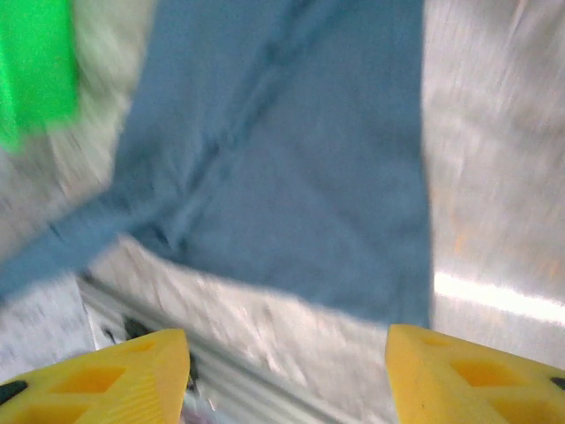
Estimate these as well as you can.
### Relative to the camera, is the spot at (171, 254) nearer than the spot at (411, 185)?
Nope.

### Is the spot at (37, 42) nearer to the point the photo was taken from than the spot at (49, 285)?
Yep.

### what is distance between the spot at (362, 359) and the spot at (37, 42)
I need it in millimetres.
523 mm.

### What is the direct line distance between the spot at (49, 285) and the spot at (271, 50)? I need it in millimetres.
712 mm.

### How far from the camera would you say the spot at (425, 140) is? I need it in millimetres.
221 mm.

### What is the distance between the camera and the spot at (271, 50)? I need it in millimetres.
266 mm.

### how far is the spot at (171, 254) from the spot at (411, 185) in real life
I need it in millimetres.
329 mm.

